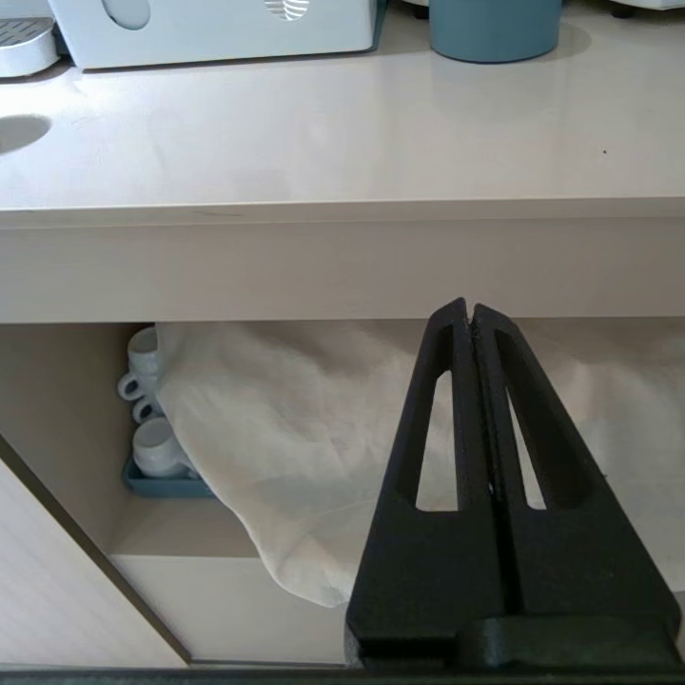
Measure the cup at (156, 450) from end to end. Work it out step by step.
True size ≈ 7.7 cm
Edges: (142, 424), (171, 477)
Size in the image = √((171 - 142)² + (477 - 424)²) = 60 px
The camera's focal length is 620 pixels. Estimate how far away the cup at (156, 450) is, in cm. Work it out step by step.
Distance = focal length · true size / size in the image = 620 · 7.7 / 60 = 79.6 cm
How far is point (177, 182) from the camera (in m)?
0.42
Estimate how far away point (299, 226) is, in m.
0.40
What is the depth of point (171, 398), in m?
0.73
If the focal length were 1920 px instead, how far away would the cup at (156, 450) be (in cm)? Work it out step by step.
Distance = focal length · true size / size in the image = 1920 · 7.7 / 60 = 246.4 cm
